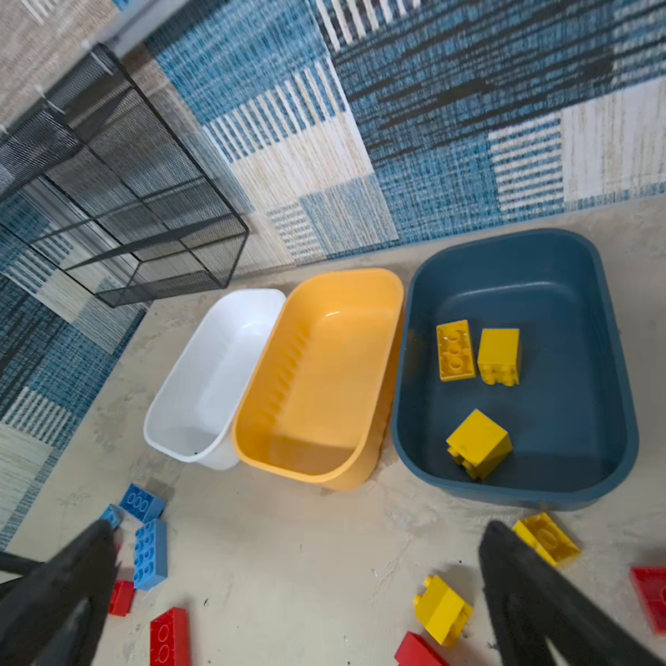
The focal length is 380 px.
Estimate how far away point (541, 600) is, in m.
0.071
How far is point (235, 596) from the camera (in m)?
0.380
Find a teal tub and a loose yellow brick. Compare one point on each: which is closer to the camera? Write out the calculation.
Teal tub: pixel (567, 404), depth ≈ 32.4 cm
Loose yellow brick: pixel (548, 539), depth ≈ 27.1 cm
Compare the depths: 27.1 < 32.4
Answer: loose yellow brick
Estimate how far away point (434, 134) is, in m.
0.452
